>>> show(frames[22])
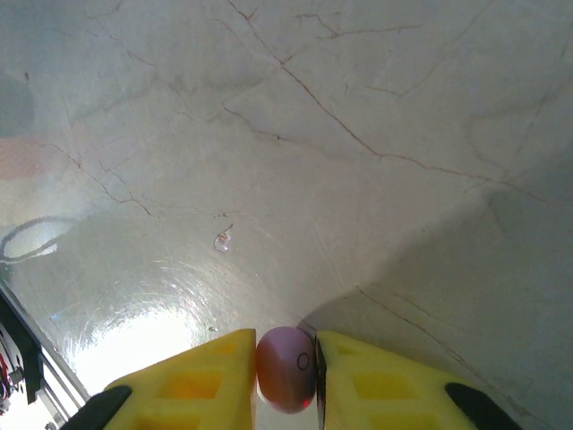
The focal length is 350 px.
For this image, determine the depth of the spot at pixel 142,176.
5 inches.
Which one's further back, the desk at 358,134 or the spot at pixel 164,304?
The spot at pixel 164,304.
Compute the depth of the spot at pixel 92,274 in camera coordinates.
7 inches.
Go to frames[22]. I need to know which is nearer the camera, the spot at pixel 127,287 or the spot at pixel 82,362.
The spot at pixel 127,287.
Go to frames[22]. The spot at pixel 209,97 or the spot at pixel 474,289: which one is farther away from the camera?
The spot at pixel 209,97.
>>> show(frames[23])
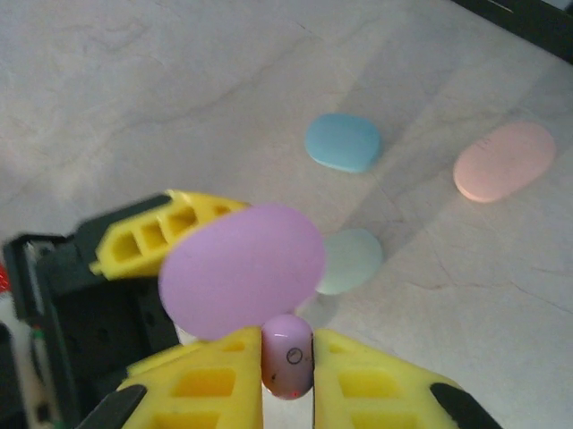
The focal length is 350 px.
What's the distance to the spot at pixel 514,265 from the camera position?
9 inches.
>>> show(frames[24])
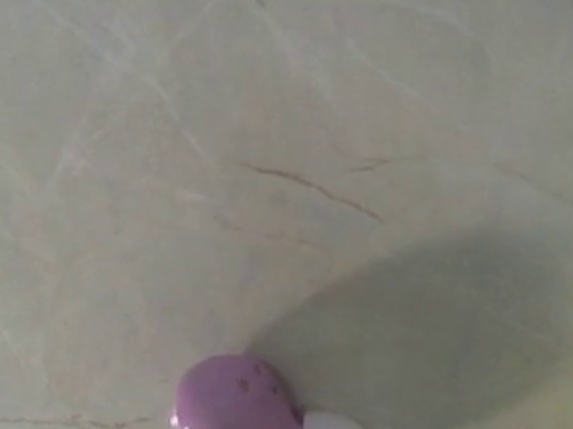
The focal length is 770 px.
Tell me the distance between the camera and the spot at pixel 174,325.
4 inches.
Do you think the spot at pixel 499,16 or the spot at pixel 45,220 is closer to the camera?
The spot at pixel 499,16.
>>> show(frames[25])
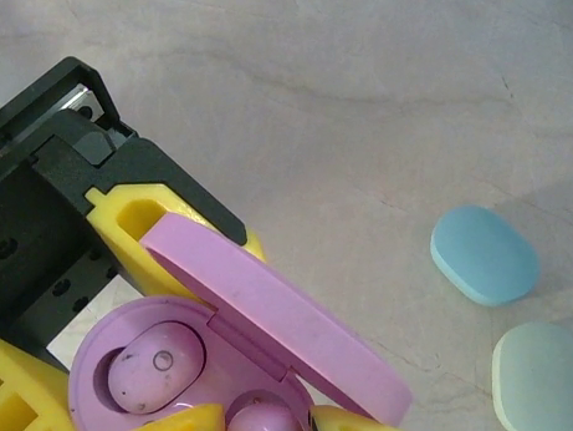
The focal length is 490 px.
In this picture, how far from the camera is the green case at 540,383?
9 inches.
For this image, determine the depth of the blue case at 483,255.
11 inches.
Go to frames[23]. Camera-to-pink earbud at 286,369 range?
3 inches.
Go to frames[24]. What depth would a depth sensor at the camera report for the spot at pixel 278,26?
4 inches.
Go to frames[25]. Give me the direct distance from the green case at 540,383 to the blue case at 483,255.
3 inches.
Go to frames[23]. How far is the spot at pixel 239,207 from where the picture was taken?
6 inches.
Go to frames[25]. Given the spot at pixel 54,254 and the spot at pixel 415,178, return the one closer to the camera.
The spot at pixel 54,254.
